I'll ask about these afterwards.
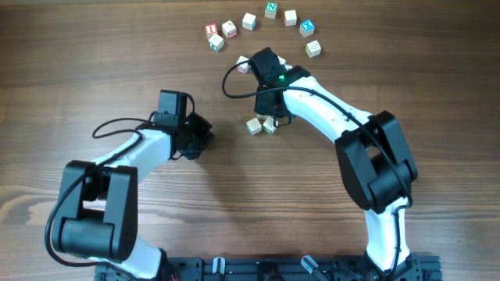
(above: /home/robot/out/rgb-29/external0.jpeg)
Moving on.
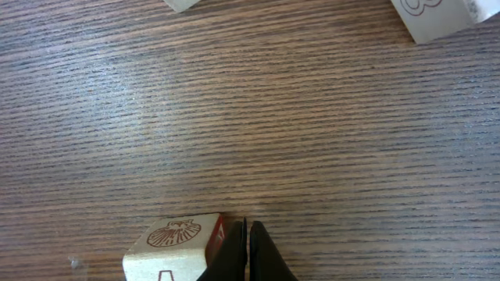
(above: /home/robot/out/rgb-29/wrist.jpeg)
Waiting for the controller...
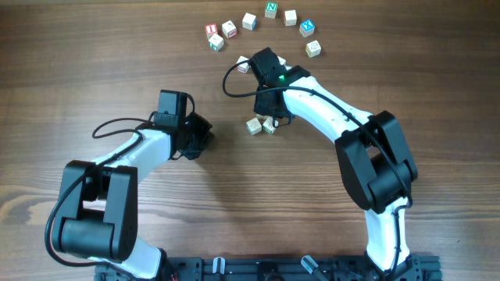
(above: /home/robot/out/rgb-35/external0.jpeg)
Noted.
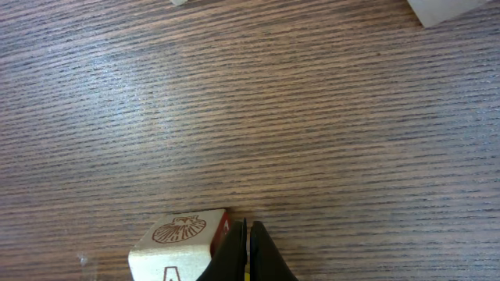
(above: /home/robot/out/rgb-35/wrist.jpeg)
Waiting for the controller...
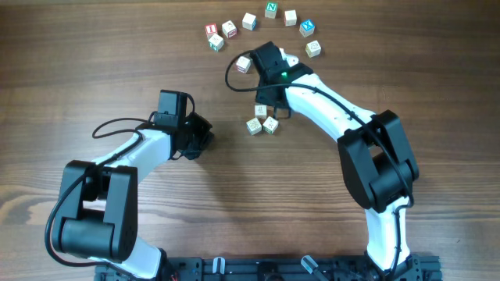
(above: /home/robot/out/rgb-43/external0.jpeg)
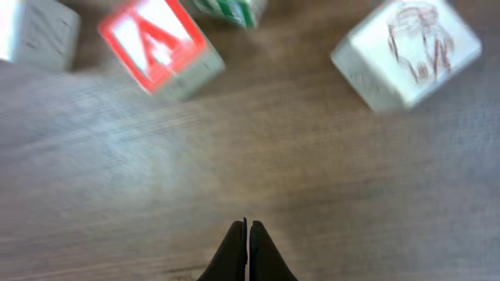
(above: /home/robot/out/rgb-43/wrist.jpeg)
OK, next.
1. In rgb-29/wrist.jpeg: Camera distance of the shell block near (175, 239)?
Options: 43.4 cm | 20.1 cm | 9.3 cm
9.3 cm
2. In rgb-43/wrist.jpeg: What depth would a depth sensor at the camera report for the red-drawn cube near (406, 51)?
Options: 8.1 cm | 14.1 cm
8.1 cm
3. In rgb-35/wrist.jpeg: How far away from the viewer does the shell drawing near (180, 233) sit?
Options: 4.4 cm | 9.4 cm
9.4 cm
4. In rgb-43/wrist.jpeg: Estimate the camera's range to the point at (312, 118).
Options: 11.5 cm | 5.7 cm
11.5 cm
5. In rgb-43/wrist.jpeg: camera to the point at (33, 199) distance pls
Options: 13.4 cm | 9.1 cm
13.4 cm
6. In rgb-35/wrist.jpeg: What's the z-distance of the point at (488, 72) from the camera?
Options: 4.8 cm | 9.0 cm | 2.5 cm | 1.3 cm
9.0 cm
